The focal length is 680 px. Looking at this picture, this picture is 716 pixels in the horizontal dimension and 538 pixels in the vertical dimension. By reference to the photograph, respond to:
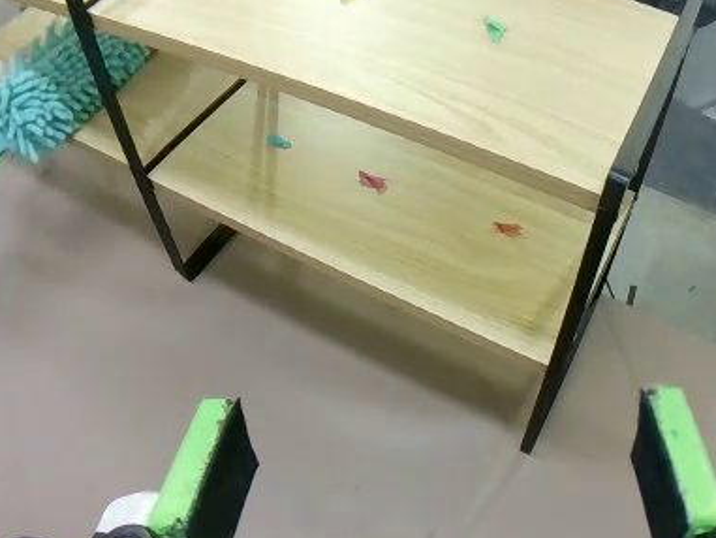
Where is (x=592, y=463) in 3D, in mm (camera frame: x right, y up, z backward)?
(214, -182, -584)

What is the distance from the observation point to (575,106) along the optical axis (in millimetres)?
368

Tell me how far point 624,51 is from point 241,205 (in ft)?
1.12

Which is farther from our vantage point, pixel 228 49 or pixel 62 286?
pixel 62 286

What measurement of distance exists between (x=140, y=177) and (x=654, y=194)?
1.62 metres

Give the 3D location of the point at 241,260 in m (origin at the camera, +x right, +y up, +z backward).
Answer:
(-0.130, 0.009, -0.752)

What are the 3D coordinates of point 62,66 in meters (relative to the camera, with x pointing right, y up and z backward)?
(-0.309, 0.204, -0.638)

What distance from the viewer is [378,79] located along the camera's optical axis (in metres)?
0.39

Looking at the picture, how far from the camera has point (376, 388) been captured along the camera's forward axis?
65.0cm

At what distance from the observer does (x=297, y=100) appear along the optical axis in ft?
2.19

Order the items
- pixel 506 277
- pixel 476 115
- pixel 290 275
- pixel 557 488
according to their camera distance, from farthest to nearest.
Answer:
pixel 290 275, pixel 557 488, pixel 506 277, pixel 476 115

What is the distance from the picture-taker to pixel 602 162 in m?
0.34

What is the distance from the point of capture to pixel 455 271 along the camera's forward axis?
1.741 feet

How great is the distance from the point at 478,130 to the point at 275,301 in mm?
403

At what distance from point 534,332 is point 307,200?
8.85 inches

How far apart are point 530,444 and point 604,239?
0.967 ft

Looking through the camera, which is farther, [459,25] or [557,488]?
[557,488]

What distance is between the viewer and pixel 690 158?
6.259 feet

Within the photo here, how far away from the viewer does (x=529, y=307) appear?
50.7 cm

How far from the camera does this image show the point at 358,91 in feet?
1.26

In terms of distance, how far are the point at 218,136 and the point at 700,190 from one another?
1651 millimetres

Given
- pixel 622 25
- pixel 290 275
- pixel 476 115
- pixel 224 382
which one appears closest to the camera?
pixel 476 115
